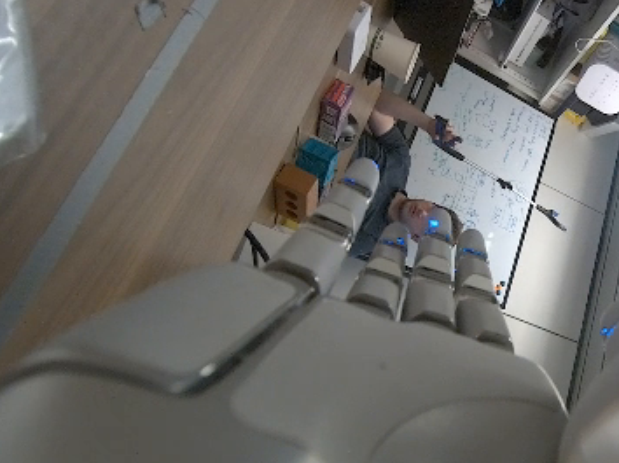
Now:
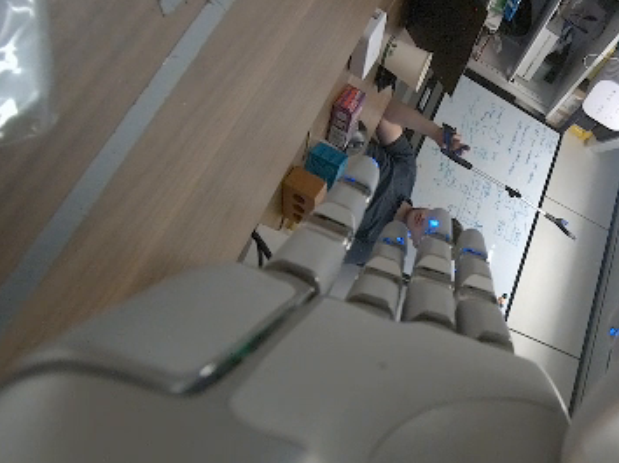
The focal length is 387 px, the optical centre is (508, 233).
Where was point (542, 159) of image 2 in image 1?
[537, 146]
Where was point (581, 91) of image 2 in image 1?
[574, 76]
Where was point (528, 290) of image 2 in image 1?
[526, 277]
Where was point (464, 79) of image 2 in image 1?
[455, 67]
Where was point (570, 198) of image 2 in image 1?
[566, 183]
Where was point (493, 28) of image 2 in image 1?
[484, 14]
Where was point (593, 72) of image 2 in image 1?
[585, 56]
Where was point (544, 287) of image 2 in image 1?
[542, 273]
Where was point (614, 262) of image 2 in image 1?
[610, 247]
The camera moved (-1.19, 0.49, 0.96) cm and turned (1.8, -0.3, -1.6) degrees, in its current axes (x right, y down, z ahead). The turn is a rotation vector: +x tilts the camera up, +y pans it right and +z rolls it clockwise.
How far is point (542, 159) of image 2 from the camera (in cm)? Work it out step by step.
Match in image 1: (537, 146)
Lens distortion: small, but non-square pixels can throw off triangulation
Depth by eye: about 243.8 cm
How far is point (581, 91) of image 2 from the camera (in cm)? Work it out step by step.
Match in image 1: (574, 76)
Lens distortion: small, but non-square pixels can throw off triangulation
Depth by eye: about 242.4 cm
